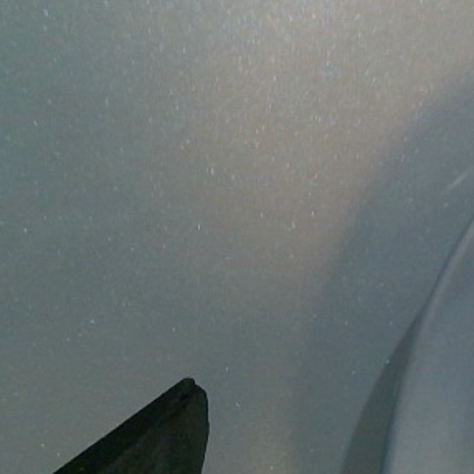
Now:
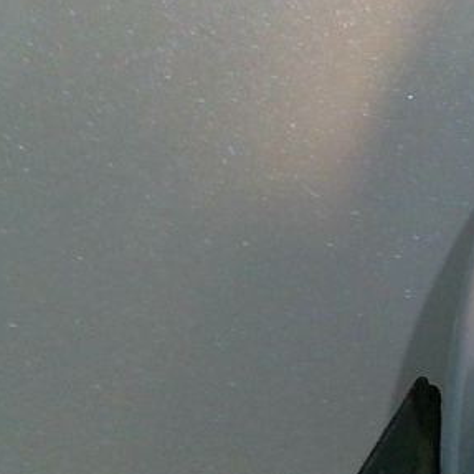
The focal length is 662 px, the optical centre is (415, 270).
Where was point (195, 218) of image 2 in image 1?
[297, 347]
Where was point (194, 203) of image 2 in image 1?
[296, 335]
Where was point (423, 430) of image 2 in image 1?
on the gripper
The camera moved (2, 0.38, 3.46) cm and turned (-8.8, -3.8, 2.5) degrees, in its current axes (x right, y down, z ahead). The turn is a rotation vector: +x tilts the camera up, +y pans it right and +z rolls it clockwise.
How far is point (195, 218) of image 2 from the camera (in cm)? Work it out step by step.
Match in image 1: (297, 347)
Lens distortion: small
Without the rotation = (297, 347) rotated by (8.8, 3.8, -2.5) degrees = (344, 249)
Disparity in x = 344 - 195 = 149 px
Pixels from centre = 344 - 415 = -71 px
Depth = (focal length * move right - pixels from centre * move ahead) / disparity = (662 * 2 - (-71) * 3.46) / 149 = (1324 - (-245.66)) / 149 = 1569.66 / 149 = 10.5 cm
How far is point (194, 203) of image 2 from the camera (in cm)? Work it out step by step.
Match in image 1: (296, 335)
Lens distortion: small
Without the rotation = (296, 335) rotated by (8.8, 3.8, -2.5) degrees = (342, 237)
Disparity in x = 342 - 194 = 148 px
Pixels from centre = 342 - 415 = -73 px
Depth = (focal length * move right - pixels from centre * move ahead) / disparity = (662 * 2 - (-73) * 3.46) / 148 = (1324 - (-252.58)) / 148 = 1576.58 / 148 = 10.7 cm
